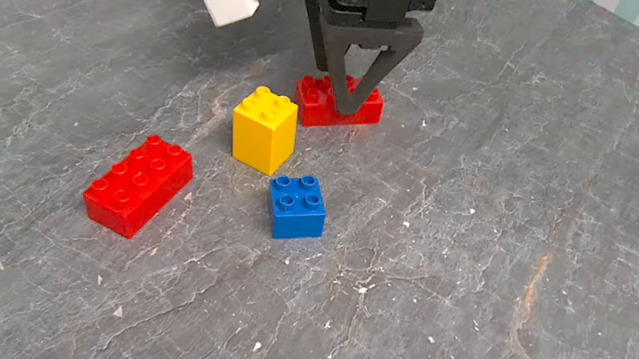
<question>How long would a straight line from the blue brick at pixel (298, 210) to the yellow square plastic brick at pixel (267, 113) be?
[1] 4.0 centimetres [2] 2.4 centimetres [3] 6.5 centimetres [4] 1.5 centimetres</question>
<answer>3</answer>
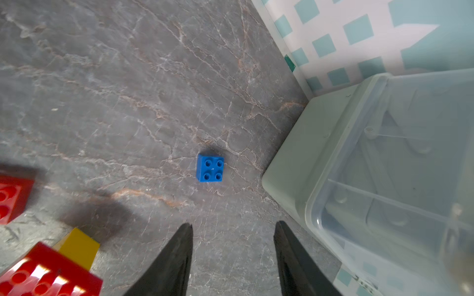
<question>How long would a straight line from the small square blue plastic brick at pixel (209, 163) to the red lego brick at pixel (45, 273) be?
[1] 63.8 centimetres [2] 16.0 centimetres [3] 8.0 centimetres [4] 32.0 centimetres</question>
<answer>2</answer>
